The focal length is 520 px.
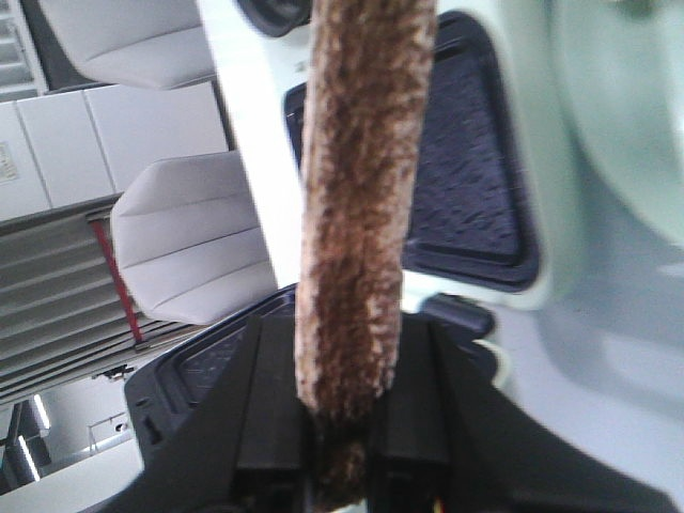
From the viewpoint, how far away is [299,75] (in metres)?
0.390

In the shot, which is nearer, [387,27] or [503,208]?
[387,27]

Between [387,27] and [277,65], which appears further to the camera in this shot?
[277,65]

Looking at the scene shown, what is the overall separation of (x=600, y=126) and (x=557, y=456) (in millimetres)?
202

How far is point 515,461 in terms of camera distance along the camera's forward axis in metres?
0.069

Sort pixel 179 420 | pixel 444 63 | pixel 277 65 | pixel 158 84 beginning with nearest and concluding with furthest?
pixel 444 63, pixel 179 420, pixel 277 65, pixel 158 84

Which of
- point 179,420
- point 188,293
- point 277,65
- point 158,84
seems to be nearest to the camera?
point 179,420

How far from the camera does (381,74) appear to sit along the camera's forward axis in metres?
0.074

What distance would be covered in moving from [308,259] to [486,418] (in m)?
0.036

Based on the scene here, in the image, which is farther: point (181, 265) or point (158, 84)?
point (181, 265)

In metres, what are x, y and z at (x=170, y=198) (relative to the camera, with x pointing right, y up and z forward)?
(-0.506, 0.102, 1.544)

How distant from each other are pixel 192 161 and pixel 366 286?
4.980 feet

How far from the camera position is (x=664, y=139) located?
226 mm

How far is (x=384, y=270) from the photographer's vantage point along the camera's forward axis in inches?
3.26

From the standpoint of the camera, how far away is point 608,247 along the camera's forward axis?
0.884ft

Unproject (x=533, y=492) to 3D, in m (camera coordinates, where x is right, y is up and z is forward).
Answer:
(0.023, -0.031, 0.063)

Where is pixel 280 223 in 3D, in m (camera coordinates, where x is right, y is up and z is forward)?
(-0.084, 0.012, 0.702)

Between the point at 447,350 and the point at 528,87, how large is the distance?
16.8 centimetres

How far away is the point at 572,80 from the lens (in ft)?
0.769

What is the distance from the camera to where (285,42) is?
0.394 m

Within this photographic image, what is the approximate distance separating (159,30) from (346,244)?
120.1 centimetres

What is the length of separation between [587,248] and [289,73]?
0.820ft

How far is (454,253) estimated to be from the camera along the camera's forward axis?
29.5cm
